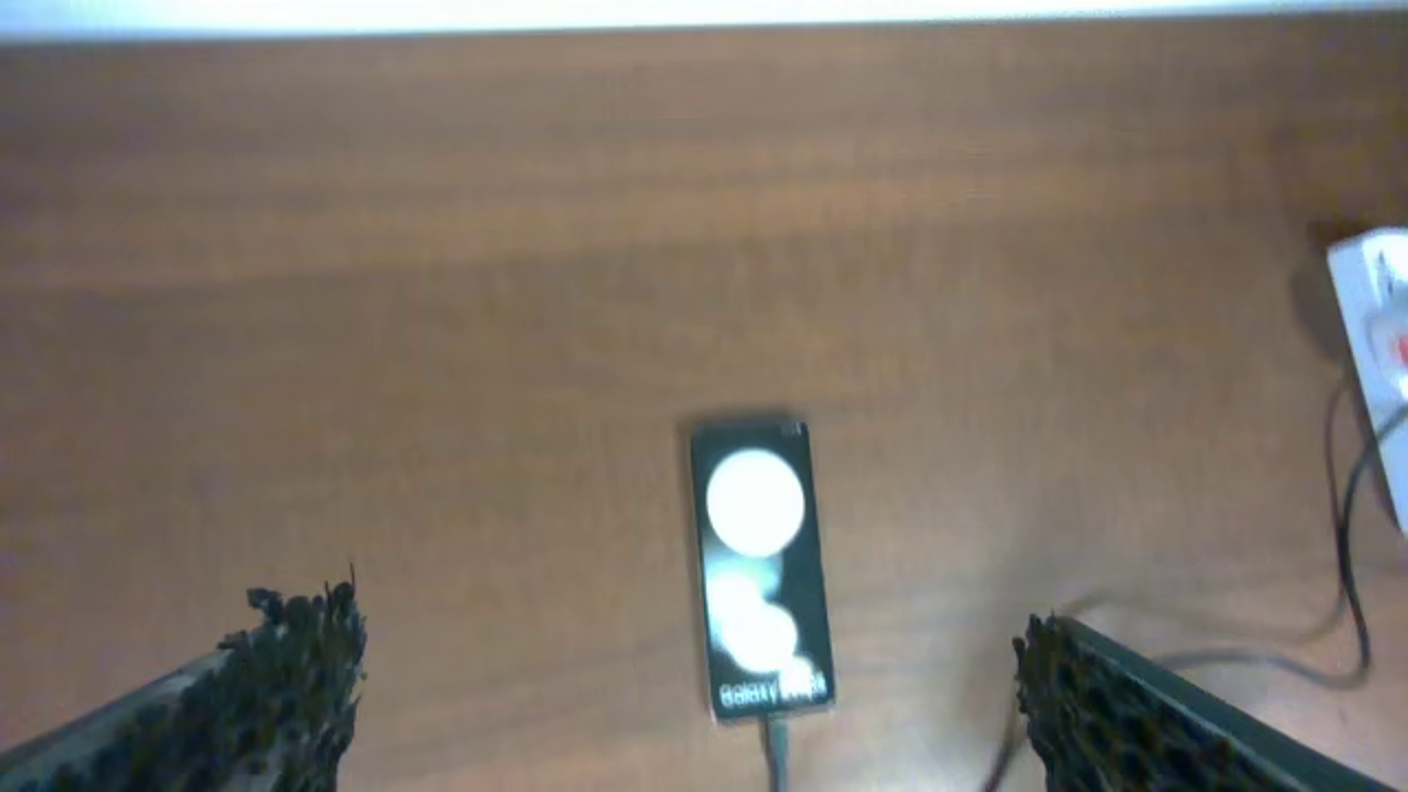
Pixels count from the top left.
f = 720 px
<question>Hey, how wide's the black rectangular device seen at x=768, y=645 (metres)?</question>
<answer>roughly 0.069m</answer>
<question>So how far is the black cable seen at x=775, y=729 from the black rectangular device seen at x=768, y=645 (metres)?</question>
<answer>roughly 0.046m</answer>
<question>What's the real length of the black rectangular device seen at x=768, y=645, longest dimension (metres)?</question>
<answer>roughly 0.164m</answer>
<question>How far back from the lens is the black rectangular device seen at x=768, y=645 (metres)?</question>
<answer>roughly 0.396m</answer>
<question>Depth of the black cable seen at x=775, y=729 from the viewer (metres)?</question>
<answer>roughly 0.394m</answer>
